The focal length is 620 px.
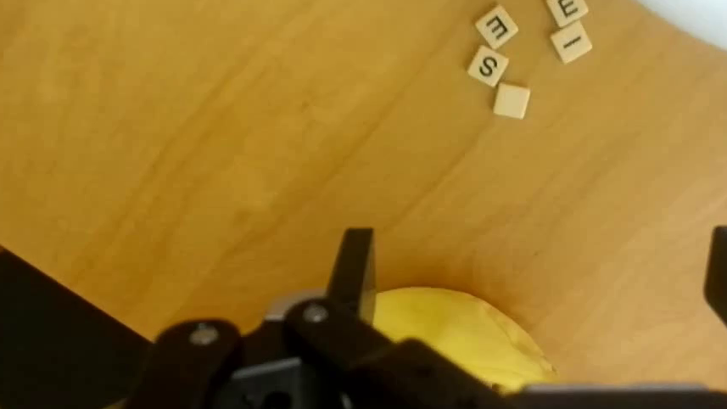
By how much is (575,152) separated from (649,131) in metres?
0.046

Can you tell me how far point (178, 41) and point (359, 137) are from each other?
0.379 feet

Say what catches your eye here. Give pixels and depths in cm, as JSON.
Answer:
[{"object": "bag", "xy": [459, 333], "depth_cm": 36.8}]

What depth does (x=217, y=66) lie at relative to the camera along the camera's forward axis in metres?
0.365

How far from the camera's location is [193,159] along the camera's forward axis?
388mm

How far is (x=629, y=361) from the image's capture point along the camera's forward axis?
0.427 meters

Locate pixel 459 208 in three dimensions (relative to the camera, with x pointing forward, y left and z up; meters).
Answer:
(0.389, -0.061, -0.002)

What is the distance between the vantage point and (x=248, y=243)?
408 millimetres

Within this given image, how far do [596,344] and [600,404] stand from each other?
36.1 centimetres

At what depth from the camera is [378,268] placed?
40.9 centimetres

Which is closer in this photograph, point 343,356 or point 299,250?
point 343,356

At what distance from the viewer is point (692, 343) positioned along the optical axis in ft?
1.373

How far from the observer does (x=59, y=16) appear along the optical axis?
361mm

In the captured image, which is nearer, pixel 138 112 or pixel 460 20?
pixel 460 20

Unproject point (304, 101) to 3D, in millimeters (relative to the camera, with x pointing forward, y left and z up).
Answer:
(369, 34, 61)

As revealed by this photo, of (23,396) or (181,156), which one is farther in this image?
(23,396)

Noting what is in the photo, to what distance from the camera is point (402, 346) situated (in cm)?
9.9

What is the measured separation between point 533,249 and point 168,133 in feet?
0.777
